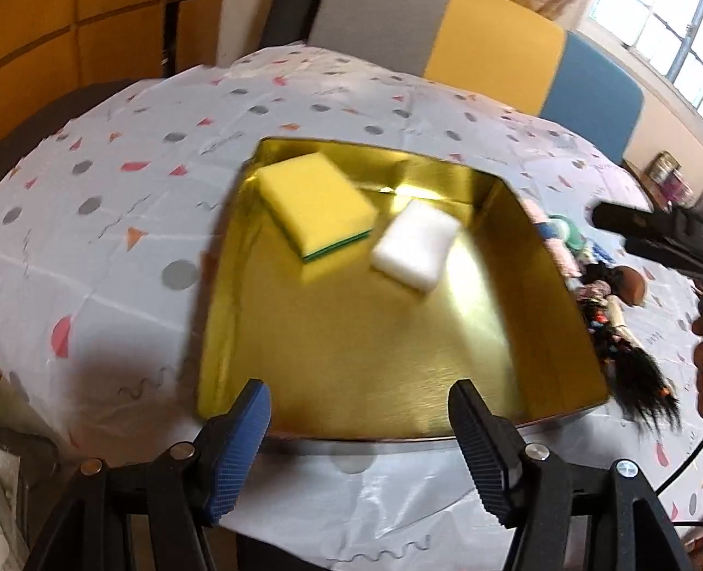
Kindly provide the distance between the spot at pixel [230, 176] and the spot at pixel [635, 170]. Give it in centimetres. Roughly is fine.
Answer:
152 cm.
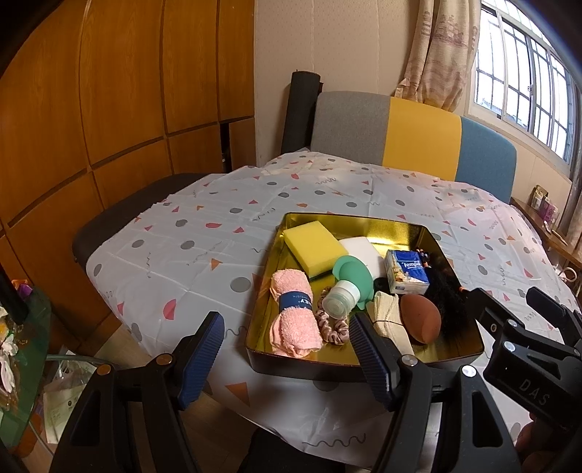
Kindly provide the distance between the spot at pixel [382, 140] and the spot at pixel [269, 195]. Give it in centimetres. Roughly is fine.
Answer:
71 cm.
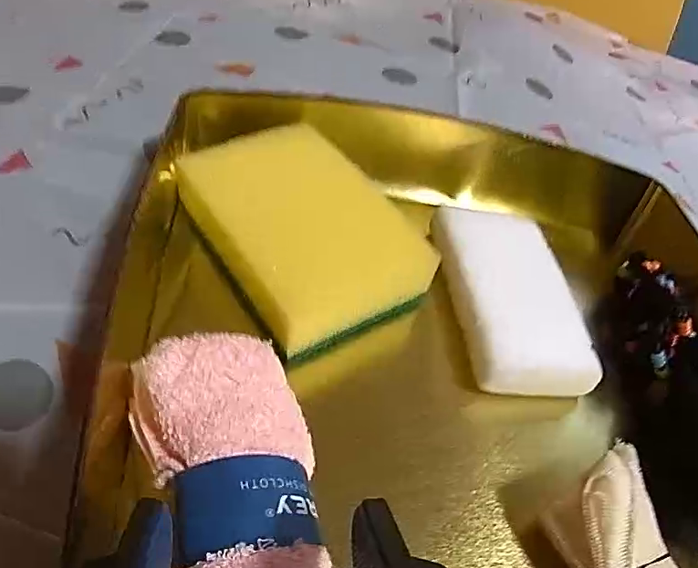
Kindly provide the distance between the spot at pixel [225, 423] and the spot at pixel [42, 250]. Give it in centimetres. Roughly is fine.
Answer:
14 cm.
